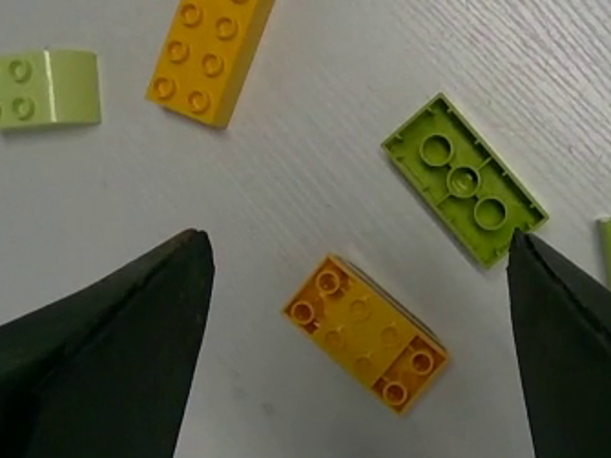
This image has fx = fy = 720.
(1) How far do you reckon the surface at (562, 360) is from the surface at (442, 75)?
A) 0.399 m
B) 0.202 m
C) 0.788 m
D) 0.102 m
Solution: B
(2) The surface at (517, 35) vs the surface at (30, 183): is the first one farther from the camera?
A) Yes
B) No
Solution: B
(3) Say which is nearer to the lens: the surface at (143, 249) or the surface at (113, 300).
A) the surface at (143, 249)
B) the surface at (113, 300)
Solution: B
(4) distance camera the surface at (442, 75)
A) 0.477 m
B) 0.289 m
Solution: B
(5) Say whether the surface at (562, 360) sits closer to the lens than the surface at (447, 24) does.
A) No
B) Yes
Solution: B
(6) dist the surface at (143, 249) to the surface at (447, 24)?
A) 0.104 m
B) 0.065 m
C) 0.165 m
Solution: C
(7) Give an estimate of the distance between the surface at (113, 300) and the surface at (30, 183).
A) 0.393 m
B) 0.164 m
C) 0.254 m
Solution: C
